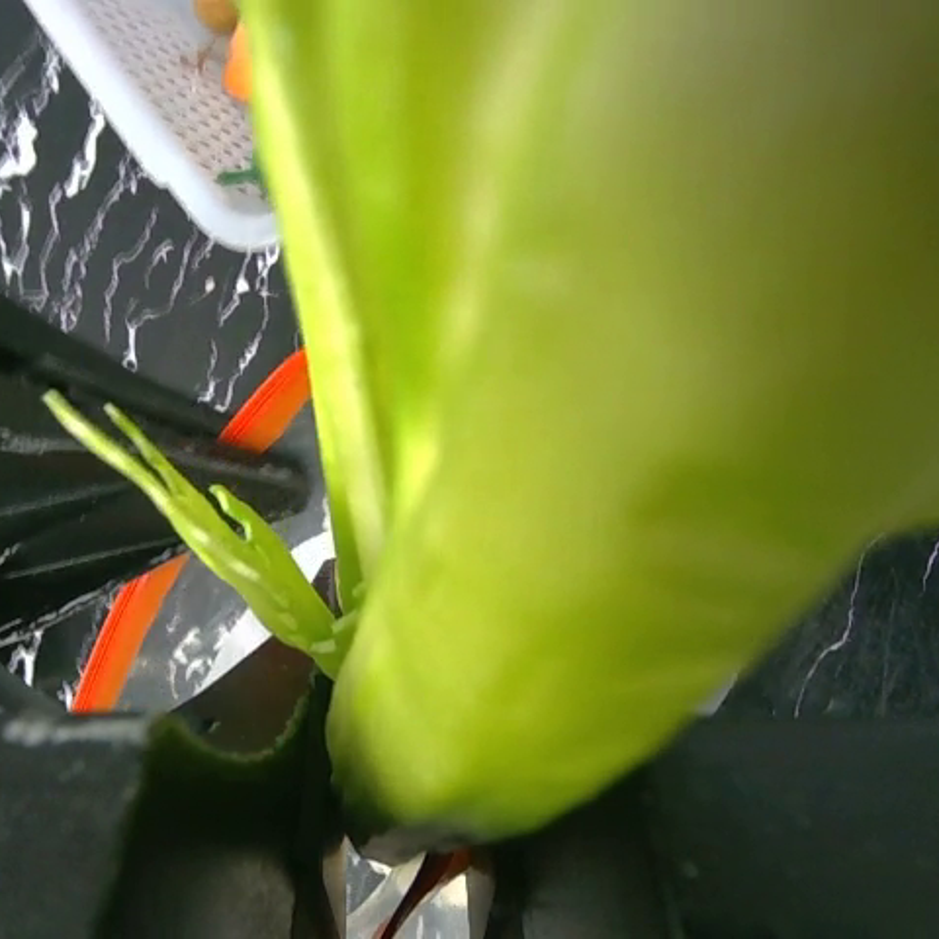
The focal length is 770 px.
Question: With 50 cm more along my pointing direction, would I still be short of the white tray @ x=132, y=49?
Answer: No.

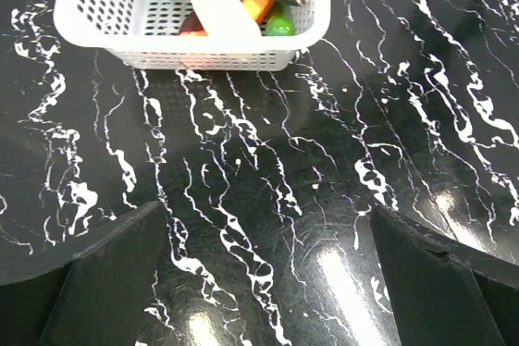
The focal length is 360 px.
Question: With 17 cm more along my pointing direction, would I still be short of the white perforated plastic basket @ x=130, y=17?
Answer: Yes.

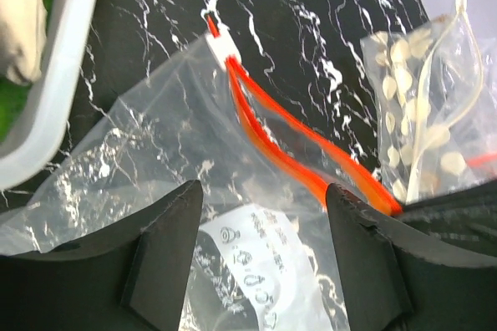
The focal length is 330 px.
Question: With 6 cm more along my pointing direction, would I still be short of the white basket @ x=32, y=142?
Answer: No.

